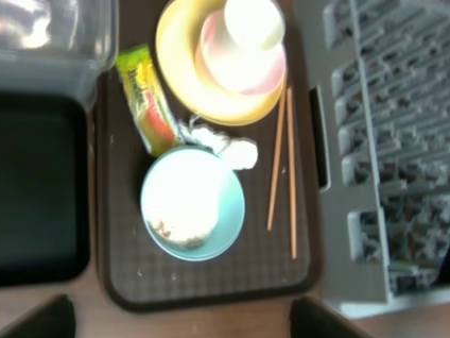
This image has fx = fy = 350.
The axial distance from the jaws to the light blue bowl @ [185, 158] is 29.0 centimetres.
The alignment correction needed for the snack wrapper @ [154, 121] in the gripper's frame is 3.2 centimetres left and 3.2 centimetres down.
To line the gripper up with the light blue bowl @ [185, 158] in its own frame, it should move 0.4 centimetres right and 6.4 centimetres down.
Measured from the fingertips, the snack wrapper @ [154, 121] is 33.3 centimetres away.
